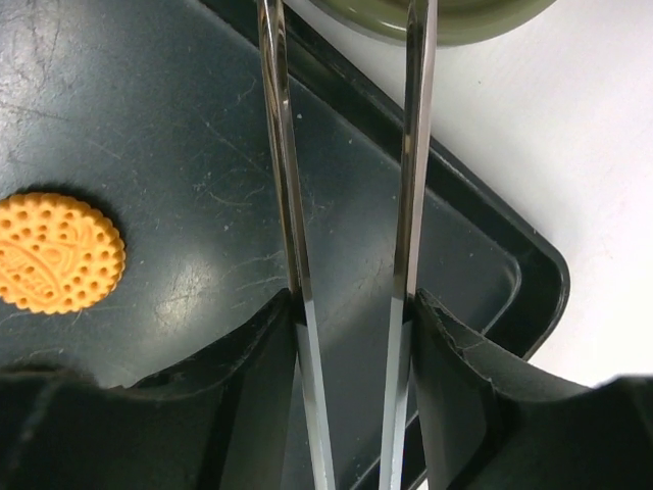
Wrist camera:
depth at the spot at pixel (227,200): 18.7 centimetres.
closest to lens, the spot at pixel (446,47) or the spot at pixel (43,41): The spot at pixel (43,41).
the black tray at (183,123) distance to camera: 17.1 centimetres.
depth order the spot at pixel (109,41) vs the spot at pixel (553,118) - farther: The spot at pixel (553,118).
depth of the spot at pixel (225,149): 17.9 centimetres.
